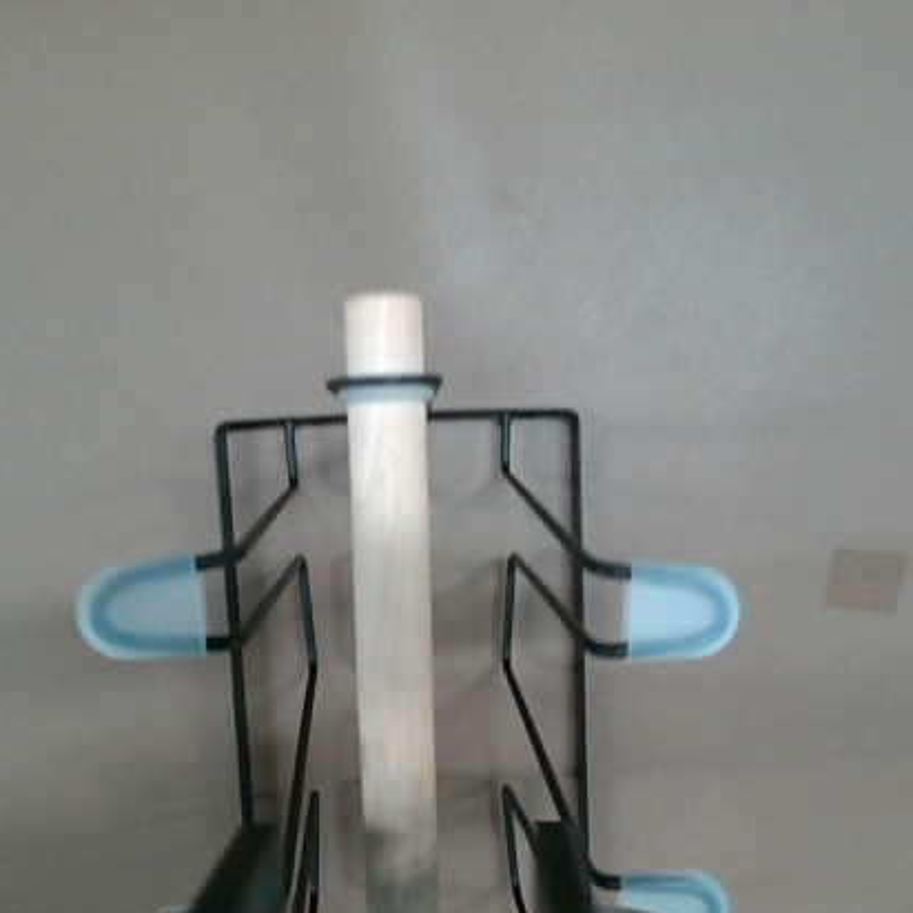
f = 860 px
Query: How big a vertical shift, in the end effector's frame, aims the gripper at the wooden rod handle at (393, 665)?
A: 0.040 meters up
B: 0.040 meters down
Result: A
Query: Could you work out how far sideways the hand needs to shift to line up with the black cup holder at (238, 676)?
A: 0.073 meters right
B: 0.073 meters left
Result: B
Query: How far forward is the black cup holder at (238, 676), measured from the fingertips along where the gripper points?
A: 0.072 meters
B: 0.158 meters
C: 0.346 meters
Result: B
